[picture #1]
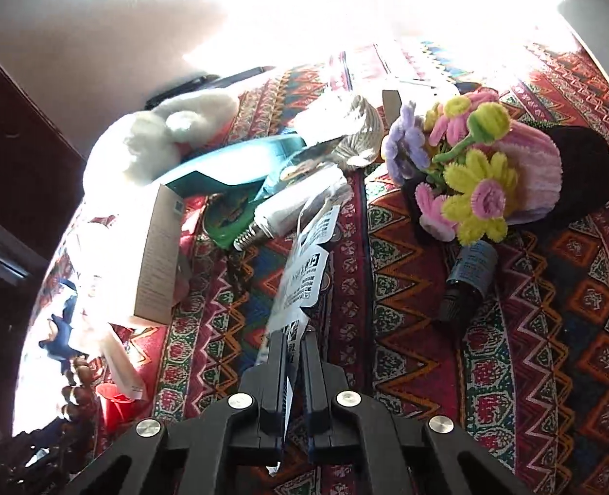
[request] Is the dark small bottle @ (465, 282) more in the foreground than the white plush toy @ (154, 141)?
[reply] yes
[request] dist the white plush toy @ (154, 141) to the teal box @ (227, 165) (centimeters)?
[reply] I'd say 12.2 cm.
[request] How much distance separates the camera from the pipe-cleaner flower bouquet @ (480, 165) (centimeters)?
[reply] Estimated at 10.4 cm.
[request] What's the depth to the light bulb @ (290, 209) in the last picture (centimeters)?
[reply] Roughly 17.5 cm.
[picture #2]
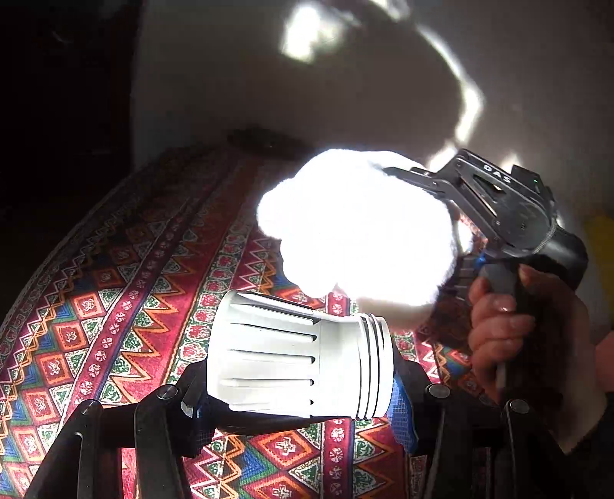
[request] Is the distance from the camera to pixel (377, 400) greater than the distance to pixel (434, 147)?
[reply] no
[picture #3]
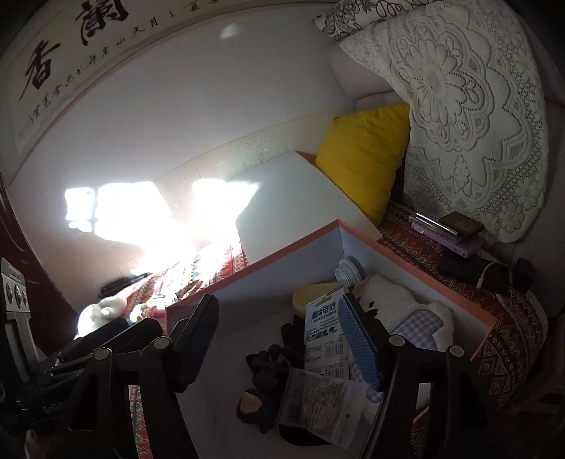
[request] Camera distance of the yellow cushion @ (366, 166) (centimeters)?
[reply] Somewhere near 52.9 cm.
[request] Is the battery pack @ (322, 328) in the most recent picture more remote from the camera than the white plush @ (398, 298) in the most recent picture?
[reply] yes
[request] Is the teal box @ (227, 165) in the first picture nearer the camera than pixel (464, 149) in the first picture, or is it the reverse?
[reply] Pixel (464, 149) in the first picture is closer to the camera.
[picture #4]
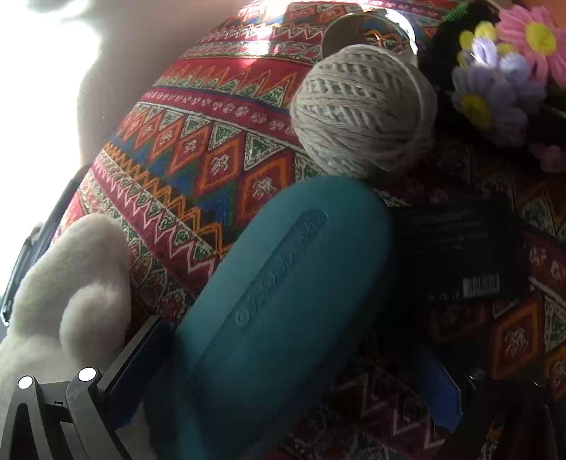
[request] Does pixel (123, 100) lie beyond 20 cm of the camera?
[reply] yes
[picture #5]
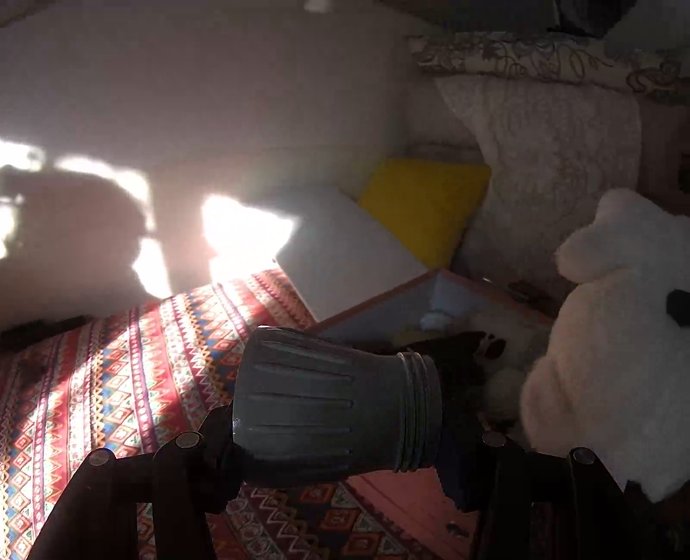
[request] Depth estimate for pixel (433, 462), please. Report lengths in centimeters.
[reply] It's about 8.0 cm away.
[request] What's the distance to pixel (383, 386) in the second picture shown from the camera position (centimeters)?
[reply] Approximately 8.1 cm.
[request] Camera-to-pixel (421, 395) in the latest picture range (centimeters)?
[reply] It's roughly 8.7 cm from the lens.
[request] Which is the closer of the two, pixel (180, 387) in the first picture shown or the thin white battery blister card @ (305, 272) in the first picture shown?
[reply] The thin white battery blister card @ (305, 272) in the first picture shown is the nearer one.
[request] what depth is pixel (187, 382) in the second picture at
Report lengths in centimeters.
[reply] Roughly 7.5 cm.
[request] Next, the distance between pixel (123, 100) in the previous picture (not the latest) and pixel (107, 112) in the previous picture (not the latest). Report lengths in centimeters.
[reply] 3.7 cm or so.
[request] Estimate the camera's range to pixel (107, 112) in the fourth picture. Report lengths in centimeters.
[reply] Roughly 25.6 cm.
